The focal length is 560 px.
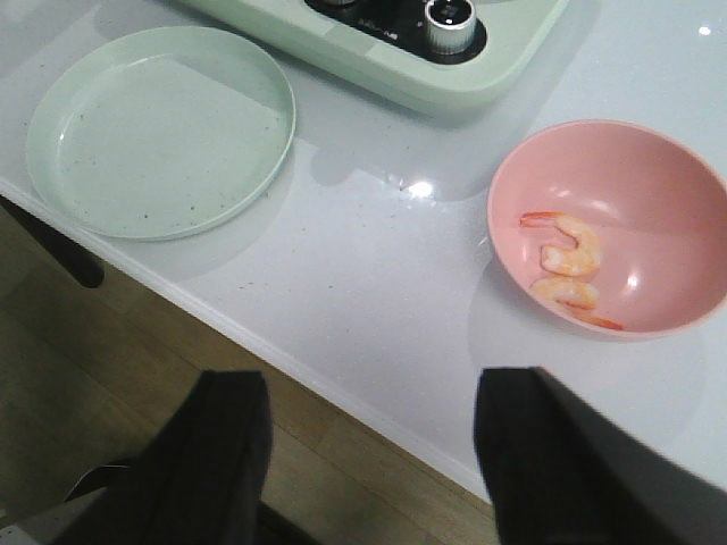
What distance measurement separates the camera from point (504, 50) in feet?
1.179

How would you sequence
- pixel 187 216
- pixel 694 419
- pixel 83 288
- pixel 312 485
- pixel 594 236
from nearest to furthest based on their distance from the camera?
pixel 694 419 → pixel 594 236 → pixel 187 216 → pixel 312 485 → pixel 83 288

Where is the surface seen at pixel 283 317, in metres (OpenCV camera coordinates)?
(-0.047, 0.036, 0.346)

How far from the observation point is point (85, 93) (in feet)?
1.388

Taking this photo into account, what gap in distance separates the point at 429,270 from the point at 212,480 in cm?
28.7

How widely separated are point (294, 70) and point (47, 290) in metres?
1.039

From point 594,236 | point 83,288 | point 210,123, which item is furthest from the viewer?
point 83,288

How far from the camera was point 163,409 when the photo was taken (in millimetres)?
1106

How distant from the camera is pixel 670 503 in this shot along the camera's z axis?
0.069 meters

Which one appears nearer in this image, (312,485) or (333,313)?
(333,313)

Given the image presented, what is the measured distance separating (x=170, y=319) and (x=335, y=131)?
89.7 centimetres

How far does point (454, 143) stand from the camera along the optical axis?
1.317 feet

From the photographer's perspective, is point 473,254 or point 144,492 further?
point 473,254

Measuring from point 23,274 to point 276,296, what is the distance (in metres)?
1.134

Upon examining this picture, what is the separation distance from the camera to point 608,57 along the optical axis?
0.434 metres

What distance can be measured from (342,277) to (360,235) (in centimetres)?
3.3

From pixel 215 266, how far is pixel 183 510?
0.297 metres

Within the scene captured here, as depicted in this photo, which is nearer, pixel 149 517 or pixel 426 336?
pixel 149 517

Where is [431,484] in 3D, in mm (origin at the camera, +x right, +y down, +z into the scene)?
(130, 410, 1024)

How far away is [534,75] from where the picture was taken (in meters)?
0.427

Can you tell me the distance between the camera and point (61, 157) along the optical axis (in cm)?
39.9

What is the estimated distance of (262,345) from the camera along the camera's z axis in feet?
1.116

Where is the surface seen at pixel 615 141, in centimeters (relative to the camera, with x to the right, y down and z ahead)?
(15.1, -7.0, 33.5)
